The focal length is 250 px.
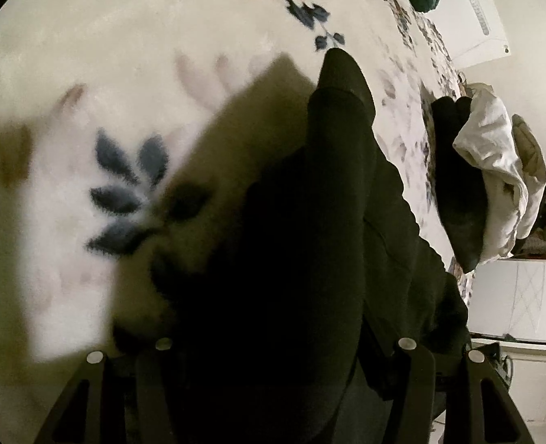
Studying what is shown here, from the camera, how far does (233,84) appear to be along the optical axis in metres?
0.102

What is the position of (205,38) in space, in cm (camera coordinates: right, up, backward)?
(-3.3, 8.7, -9.0)

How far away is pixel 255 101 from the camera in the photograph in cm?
11.0

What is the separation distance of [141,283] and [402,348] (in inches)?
3.73

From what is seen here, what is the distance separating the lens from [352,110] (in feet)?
0.309

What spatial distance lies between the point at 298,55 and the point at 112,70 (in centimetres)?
10.8

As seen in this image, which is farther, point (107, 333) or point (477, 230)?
point (477, 230)

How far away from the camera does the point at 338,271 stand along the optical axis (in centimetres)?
7.3

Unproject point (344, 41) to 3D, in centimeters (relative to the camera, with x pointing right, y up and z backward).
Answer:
(5.8, 15.4, -16.2)

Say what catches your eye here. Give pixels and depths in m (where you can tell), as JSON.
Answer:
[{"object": "white cabinet", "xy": [533, 303]}, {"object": "fluffy cream blanket", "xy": [118, 55], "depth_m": 0.068}]

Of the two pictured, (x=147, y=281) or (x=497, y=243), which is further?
(x=497, y=243)

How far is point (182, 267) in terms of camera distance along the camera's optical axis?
9.0cm

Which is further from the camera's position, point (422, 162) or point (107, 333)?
point (422, 162)

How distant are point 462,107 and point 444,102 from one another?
0.034 meters

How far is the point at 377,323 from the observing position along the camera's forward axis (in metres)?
0.083

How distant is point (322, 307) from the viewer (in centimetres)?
7.0

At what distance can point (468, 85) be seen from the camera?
3.691 feet

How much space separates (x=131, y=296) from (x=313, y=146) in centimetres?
8.7
